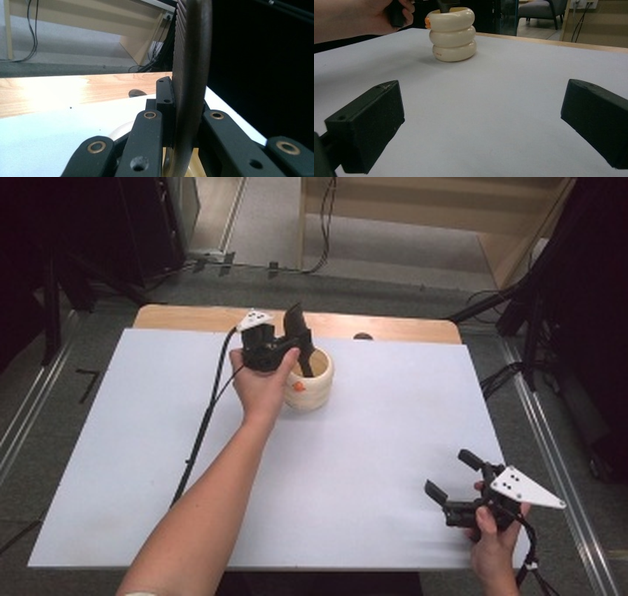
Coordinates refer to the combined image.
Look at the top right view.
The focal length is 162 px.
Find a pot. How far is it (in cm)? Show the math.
Position in the image: (453, 35)
Edges: (449, 13), (455, 61)
Size in pixels = √((455 - 449)² + (61 - 13)²) = 48 px
Physical size ≈ 9.5 cm
Depth = focal length × physical size / size in pixels = 162 × 9.5 / 48 = 32.1 cm
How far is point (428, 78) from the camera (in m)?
0.299
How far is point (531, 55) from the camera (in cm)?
35.1
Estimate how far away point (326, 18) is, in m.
0.252
